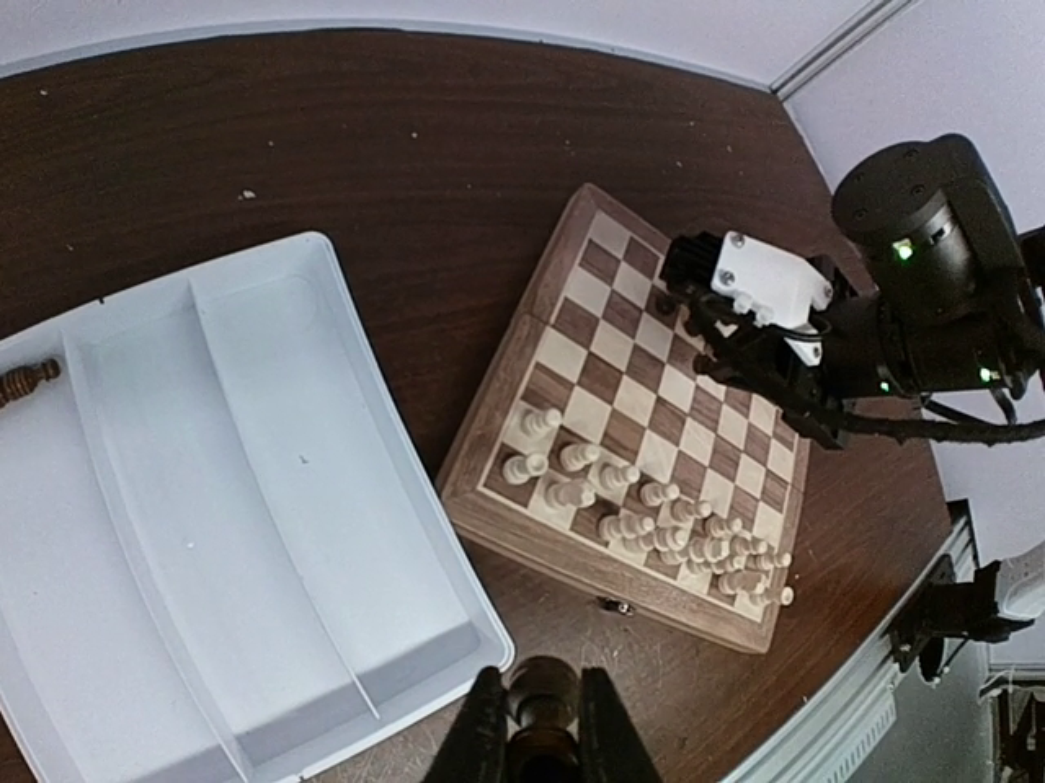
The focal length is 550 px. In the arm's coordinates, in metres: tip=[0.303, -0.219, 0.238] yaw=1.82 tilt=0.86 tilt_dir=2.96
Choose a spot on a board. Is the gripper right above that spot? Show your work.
Board: pixel (593, 351)
Where the gripper would land: (543, 692)
Error right in the image ≈ 0.133 m
Error up in the image ≈ 0.178 m
Image right, in the arm's axes = (cos(yaw), sin(yaw)) = (cos(1.82), sin(1.82)) = (-0.247, 0.969)
Image up, in the arm's axes = (-sin(yaw), cos(yaw)) = (-0.969, -0.247)
Move = error right × image right + error up × image up = 0.133 × (-0.247, 0.969) + 0.178 × (-0.969, -0.247) = (-0.205, 0.085) m
New position = tip + move = (0.303, -0.219) + (-0.205, 0.085) = (0.098, -0.134) m
Distance to move = √((-0.205)² + 0.085²) = 0.222 m
Lined up (within 0.02 m)? 0.222 ≥ 0.02, so no
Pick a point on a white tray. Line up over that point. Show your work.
White tray: pixel (240, 594)
Where the gripper would land: (543, 692)
Error right in the image ≈ -0.073 m
Error up in the image ≈ 0.006 m
Image right, in the arm's axes = (cos(yaw), sin(yaw)) = (cos(1.82), sin(1.82)) = (-0.247, 0.969)
Image up, in the arm's axes = (-sin(yaw), cos(yaw)) = (-0.969, -0.247)
Move = error right × image right + error up × image up = -0.073 × (-0.247, 0.969) + 0.006 × (-0.969, -0.247) = (0.012, -0.072) m
New position = tip + move = (0.303, -0.219) + (0.012, -0.072) = (0.315, -0.291) m
Distance to move = √(0.012² + (-0.072)²) = 0.073 m
Lined up before moving (within 0.02 m)? 0.073 ≥ 0.02, so no
